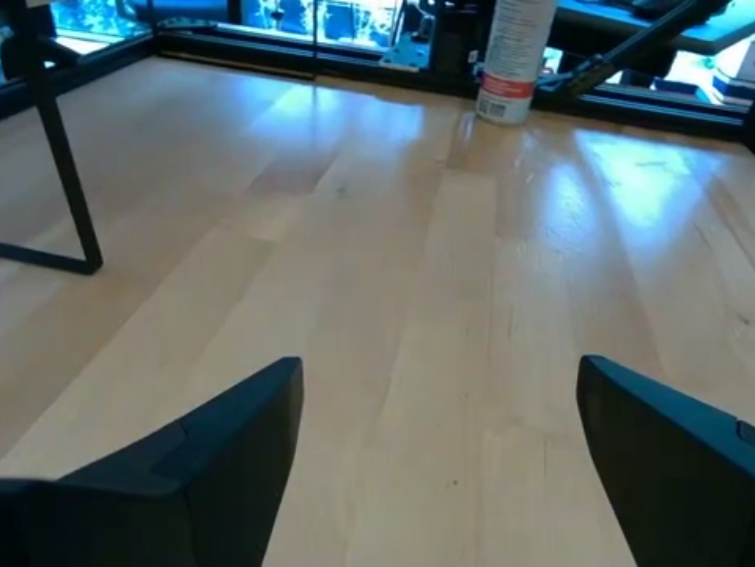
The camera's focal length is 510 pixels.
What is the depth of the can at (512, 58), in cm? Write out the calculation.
Actual size ≈ 5.6 cm
Edges: (486, 53), (540, 65)
Size in pixels = √((540 − 486)² + (65 − 53)²) = 55 px
Depth = focal length × actual size / size in pixels = 510 × 5.6 / 55 = 51.9 cm
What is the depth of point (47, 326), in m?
0.257
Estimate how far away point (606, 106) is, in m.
0.588
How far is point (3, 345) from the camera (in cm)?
24.4
